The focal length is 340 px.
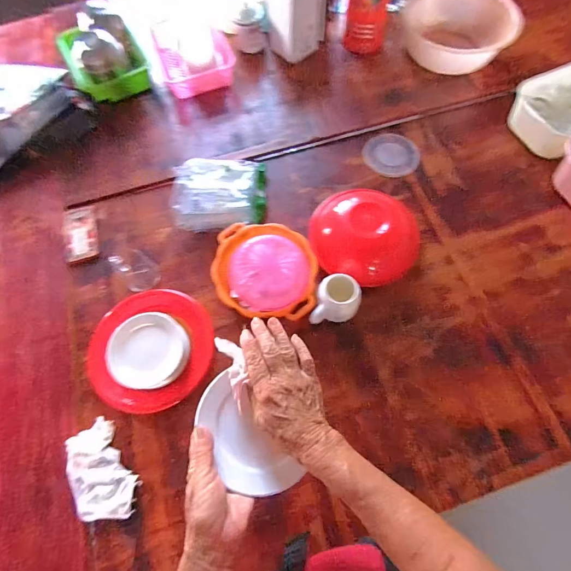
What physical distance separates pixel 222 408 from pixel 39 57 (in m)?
1.439

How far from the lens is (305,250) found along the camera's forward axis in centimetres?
74.9

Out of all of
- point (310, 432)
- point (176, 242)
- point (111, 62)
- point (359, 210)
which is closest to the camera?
point (310, 432)

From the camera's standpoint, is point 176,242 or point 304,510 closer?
point 304,510

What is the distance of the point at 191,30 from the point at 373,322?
1.086 meters

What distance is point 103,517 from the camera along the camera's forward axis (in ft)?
2.108

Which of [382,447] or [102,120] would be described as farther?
[102,120]

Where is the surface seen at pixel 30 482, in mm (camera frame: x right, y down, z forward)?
(-501, 386, 680)

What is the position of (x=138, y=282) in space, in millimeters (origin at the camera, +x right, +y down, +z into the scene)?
(-357, -7, 837)

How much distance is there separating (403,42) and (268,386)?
4.079 feet

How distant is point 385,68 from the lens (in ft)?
3.397

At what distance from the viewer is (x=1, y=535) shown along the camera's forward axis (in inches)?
25.84

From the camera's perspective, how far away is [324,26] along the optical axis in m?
1.101

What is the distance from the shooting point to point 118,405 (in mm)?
711

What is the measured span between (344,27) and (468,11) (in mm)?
355

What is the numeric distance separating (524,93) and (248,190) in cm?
78.4

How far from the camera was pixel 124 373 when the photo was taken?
2.248 ft

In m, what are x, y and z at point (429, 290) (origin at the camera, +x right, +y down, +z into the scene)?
(0.334, 0.012, 0.799)

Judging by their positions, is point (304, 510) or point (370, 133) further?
point (370, 133)

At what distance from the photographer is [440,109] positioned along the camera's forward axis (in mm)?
951

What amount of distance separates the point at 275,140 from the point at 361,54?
0.426 meters

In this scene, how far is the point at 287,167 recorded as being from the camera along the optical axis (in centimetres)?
91.9

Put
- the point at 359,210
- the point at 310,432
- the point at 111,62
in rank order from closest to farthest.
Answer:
the point at 310,432 < the point at 359,210 < the point at 111,62
